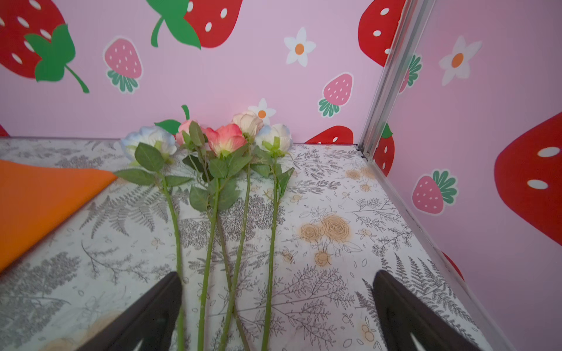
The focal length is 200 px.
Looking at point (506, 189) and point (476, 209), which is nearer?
point (506, 189)

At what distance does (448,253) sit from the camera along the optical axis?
31.7cm

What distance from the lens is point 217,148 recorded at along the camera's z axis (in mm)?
364

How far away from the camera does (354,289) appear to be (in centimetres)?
23.2

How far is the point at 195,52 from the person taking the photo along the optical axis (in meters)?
0.393

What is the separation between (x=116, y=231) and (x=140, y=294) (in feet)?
0.327

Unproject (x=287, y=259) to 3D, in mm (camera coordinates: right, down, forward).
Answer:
(12, 106, 255)

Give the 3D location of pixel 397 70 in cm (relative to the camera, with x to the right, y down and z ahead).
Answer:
(25.6, -20.1, 42.2)

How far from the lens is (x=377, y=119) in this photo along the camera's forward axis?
476 mm

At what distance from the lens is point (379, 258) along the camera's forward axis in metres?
0.264

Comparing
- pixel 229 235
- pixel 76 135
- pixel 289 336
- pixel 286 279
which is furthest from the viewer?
pixel 76 135

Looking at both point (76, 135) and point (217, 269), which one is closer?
point (217, 269)

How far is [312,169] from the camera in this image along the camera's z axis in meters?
0.408

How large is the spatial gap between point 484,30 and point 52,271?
2.048 feet

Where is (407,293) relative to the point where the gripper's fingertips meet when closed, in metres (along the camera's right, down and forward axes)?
(0.051, -0.006, -0.018)

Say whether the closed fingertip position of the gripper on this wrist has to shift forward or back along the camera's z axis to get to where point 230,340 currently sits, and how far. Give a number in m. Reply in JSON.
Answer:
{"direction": "forward", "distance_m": 0.095}

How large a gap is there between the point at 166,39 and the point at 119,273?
1.245 feet

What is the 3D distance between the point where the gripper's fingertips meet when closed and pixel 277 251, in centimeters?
17.5

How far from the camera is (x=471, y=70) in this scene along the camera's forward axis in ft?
0.970

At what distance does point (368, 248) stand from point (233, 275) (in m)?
0.184

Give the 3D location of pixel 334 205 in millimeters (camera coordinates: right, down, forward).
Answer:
(95, 54, 332)

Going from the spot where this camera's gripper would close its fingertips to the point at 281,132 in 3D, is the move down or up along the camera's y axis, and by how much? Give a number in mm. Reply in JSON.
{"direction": "up", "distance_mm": 124}

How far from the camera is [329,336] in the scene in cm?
19.6

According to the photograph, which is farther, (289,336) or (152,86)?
(152,86)

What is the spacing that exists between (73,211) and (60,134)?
309 millimetres

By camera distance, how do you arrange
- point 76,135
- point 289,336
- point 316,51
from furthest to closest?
point 76,135
point 316,51
point 289,336

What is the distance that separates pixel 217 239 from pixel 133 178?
0.529 feet
